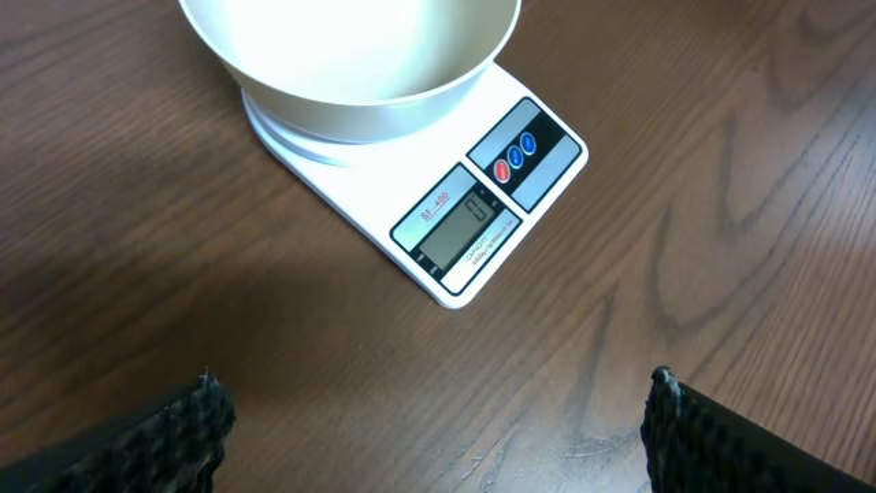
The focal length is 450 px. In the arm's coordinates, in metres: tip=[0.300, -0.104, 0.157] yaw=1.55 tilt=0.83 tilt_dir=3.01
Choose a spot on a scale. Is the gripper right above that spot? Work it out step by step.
Scale: pixel (445, 191)
Spot straight below the gripper: (404, 413)
Offset right in the image ≈ 0.019 m
Offset up in the image ≈ 0.128 m
Image right, in the arm's axes = (cos(yaw), sin(yaw)) = (cos(1.55), sin(1.55)) = (0.021, 1.000)
Image up, in the arm's axes = (-sin(yaw), cos(yaw)) = (-1.000, 0.021)
Move = offset right · image right + offset up · image up = 0.019 · (0.021, 1.000) + 0.128 · (-1.000, 0.021) = (-0.128, 0.022) m
Goal = tip + move = (0.300, -0.104) + (-0.128, 0.022) = (0.172, -0.082) m
Distance to move = √((-0.128)² + 0.022²) = 0.130 m
Lined up (within 0.02 m)? 0.130 ≥ 0.02, so no
